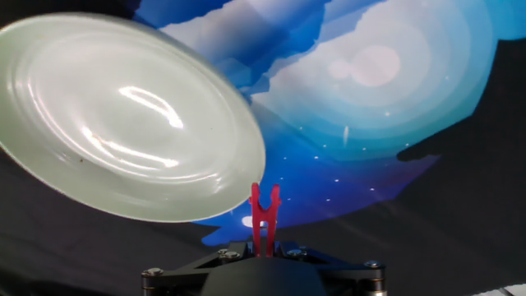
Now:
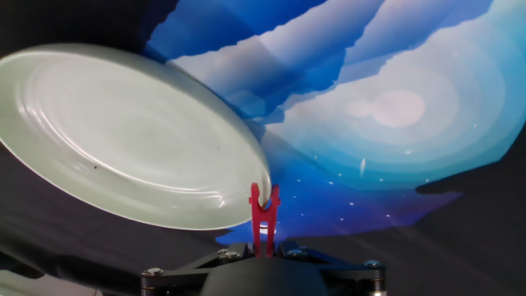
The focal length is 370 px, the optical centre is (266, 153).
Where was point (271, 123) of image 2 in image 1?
[257, 93]
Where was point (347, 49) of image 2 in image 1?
[326, 5]
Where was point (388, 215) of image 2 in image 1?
[372, 189]
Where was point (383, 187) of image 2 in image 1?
[366, 157]
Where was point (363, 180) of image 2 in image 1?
[347, 150]
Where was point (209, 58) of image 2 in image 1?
[197, 25]
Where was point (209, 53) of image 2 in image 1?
[196, 19]
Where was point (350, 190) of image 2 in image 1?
[335, 163]
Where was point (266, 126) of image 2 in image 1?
[252, 96]
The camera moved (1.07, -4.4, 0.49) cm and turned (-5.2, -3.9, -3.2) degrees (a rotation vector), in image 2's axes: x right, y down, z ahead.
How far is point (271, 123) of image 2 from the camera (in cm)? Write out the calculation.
Match in image 1: (257, 93)
Lens distortion: small
Corrected for the turn = (257, 93) rotated by (5.2, 3.9, 3.2) degrees = (287, 58)
Parallax in y = 58 - 123 = -65 px
Pixels from centre = 58 - 153 = -95 px
Depth = (focal length × move down - pixels from centre × move ahead) / parallax = (370 × (-4.4) - (-95) × 0.49) / (-65) = (-1628 - (-46.55)) / (-65) = -1581.45 / (-65) = 24.3 cm
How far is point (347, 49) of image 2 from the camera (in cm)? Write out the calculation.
Match in image 1: (326, 5)
Lens distortion: small
Corrected for the turn = (326, 5) rotated by (5.2, 3.9, 3.2) degrees = (365, -33)
Parallax in y = -33 - 49 = -82 px
Pixels from centre = -33 - 153 = -186 px
Depth = (focal length × move down - pixels from centre × move ahead) / parallax = (370 × (-4.4) - (-186) × 0.49) / (-82) = (-1628 - (-91.14)) / (-82) = -1536.86 / (-82) = 18.7 cm
